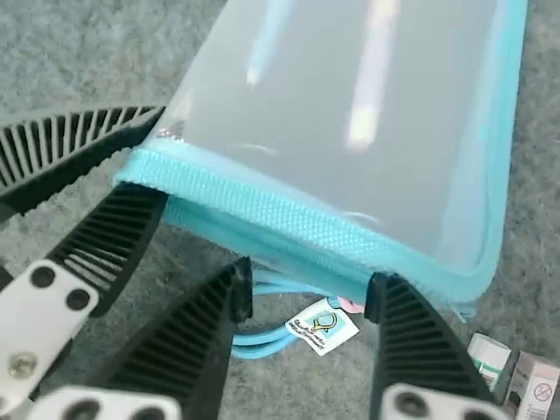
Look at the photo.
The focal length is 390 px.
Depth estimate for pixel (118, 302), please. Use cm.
22.6 cm

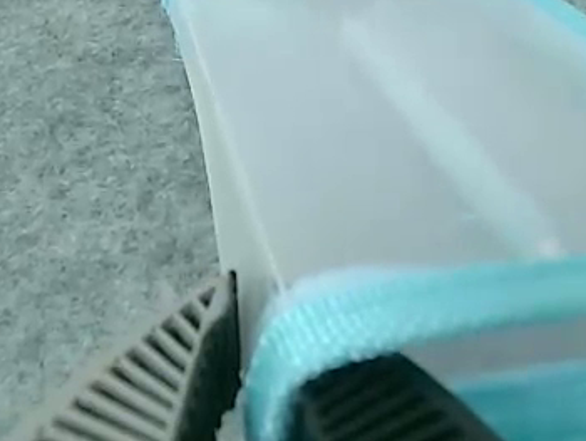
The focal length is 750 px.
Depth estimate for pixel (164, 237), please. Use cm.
23.3 cm

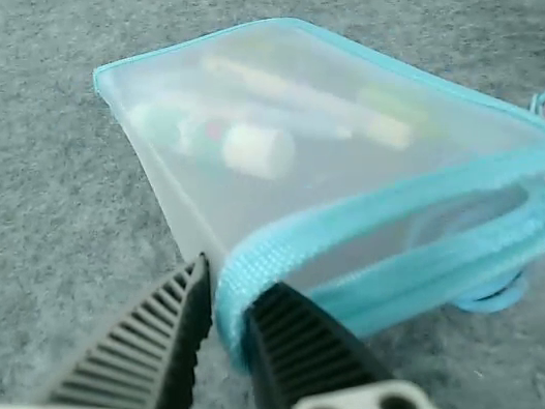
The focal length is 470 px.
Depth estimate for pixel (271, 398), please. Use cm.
8.4 cm

